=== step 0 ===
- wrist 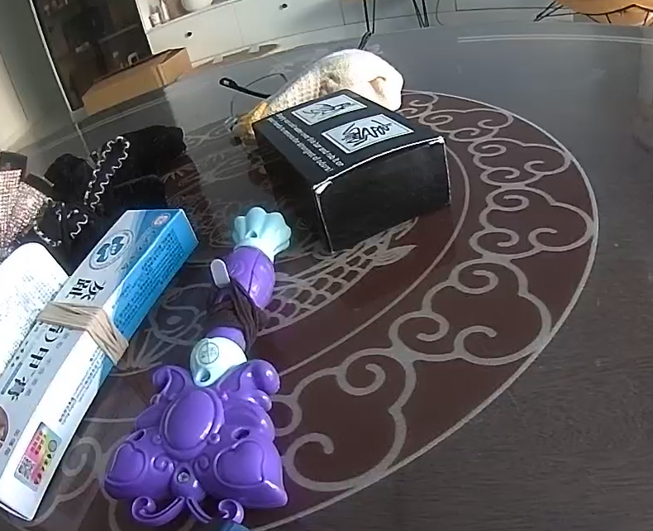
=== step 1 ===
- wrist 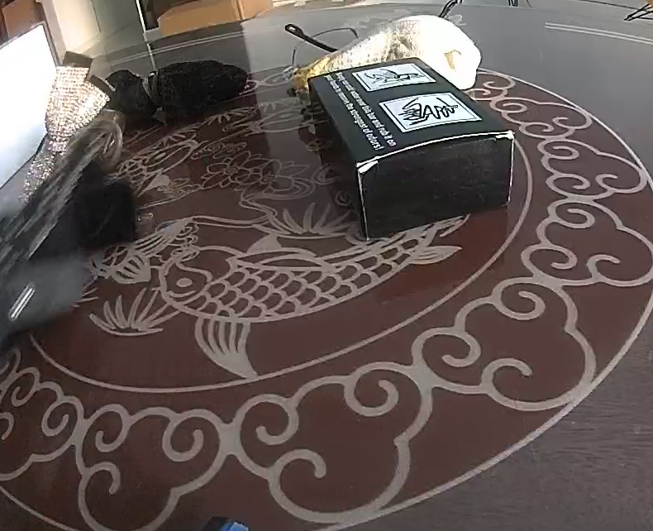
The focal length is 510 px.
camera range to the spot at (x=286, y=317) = 6.6 inches
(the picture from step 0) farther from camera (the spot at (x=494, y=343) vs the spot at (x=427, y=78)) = The spot at (x=427, y=78)
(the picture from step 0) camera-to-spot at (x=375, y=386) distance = 6.0 inches
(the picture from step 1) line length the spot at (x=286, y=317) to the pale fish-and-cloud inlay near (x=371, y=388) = 1.7 inches
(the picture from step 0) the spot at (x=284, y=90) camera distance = 11.9 inches
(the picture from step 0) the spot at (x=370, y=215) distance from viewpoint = 8.1 inches
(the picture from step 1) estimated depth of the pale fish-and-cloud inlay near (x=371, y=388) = 5.4 inches
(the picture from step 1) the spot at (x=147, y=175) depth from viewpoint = 10.9 inches
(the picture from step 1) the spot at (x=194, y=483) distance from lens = 5.0 inches
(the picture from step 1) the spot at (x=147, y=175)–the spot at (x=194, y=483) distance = 7.7 inches
